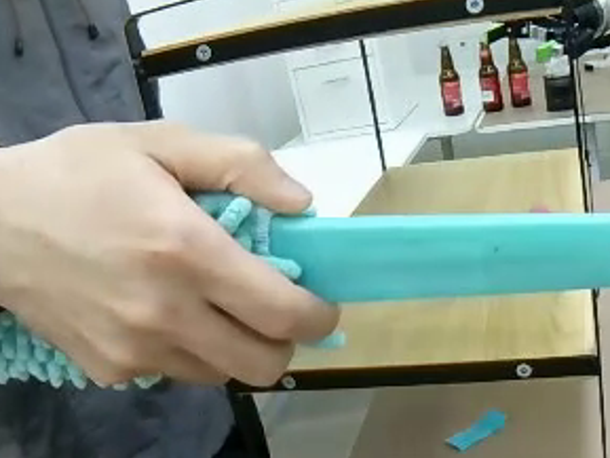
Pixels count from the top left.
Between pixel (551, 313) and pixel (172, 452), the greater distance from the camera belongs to pixel (172, 452).
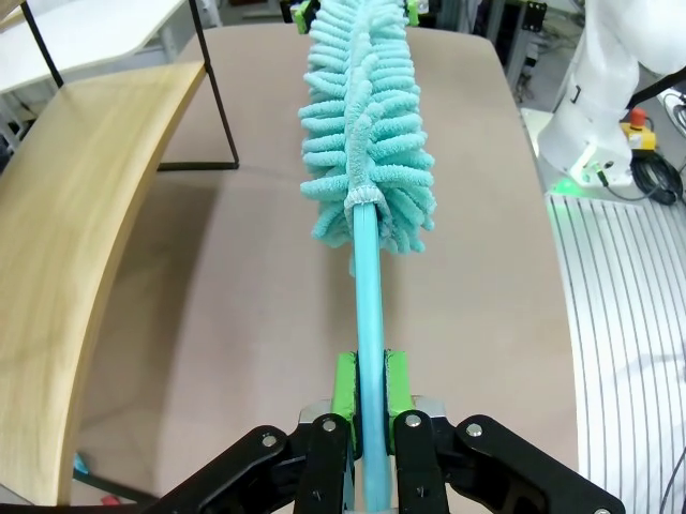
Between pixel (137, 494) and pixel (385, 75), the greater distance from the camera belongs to pixel (137, 494).
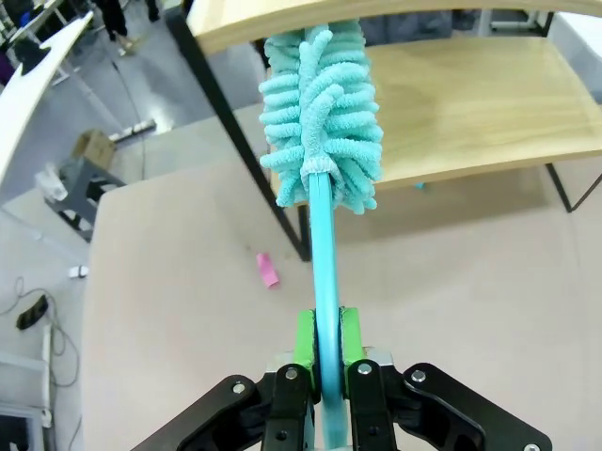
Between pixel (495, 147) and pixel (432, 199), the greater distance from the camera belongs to pixel (432, 199).
